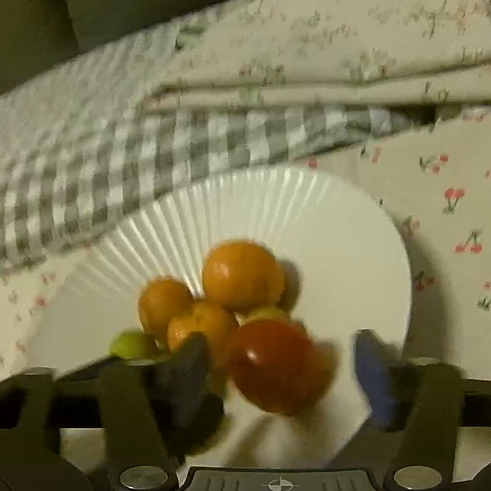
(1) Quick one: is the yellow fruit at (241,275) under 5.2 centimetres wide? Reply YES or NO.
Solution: YES
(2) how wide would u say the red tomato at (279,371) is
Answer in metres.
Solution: about 0.044 metres
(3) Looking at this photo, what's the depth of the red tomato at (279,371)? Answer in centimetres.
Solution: about 17.7 centimetres
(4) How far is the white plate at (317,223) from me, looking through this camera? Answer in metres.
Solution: about 0.246 metres
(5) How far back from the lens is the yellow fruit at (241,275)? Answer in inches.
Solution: about 8.9 inches
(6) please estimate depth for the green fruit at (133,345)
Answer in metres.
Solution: about 0.221 metres
